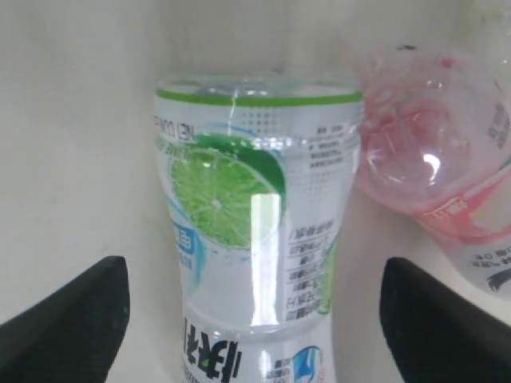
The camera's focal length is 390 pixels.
Operator: I want to know the distance between the gripper fingertips and the pink bottle at (x=435, y=129).
A: 5.6 inches
B: 3.5 inches
Robot: B
